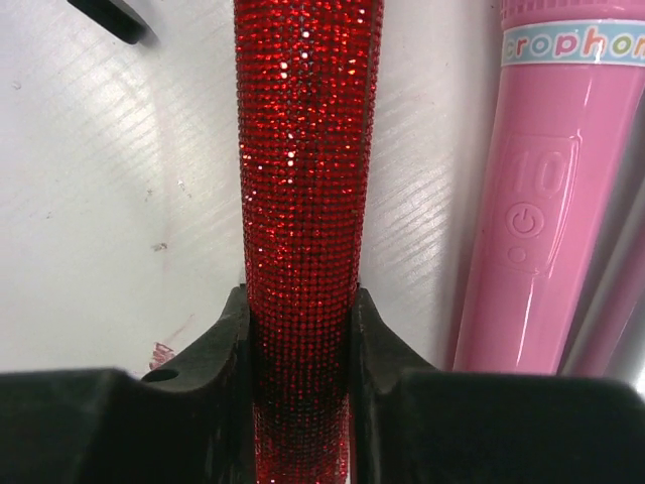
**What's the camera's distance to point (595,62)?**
9.4 centimeters

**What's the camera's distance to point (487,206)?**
12.4 centimeters

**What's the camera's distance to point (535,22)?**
10.0 centimeters

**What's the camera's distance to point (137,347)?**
16.1 centimeters

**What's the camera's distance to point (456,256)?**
14.7 centimeters

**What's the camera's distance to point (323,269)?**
10.7 centimeters

